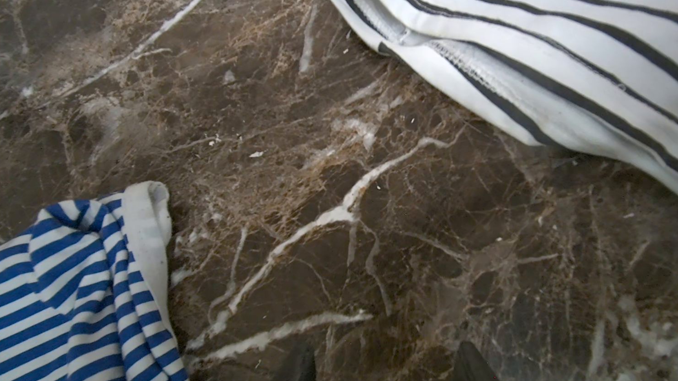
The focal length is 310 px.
**How far sideways must you move the gripper to be aligned with the striped cloth at (626, 35)? Reply in plain English.**
That's 10.6 centimetres right.

**Based on the wrist camera, what up or down move of the end effector aligns it with the striped cloth at (626, 35)? Reply in plain English.**
Should be 8.2 centimetres up.

